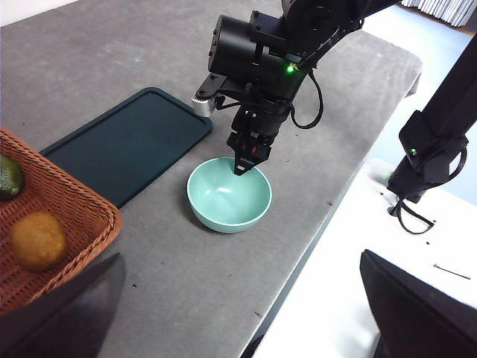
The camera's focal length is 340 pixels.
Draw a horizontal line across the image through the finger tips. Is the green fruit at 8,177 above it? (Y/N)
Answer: Y
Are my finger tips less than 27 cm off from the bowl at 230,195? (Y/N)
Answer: N
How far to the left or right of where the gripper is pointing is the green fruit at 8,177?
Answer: left by 30.4 cm
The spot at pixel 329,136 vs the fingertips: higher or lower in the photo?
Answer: higher
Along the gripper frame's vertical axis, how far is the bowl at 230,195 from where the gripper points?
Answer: down by 13.6 cm
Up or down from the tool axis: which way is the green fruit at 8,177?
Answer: down
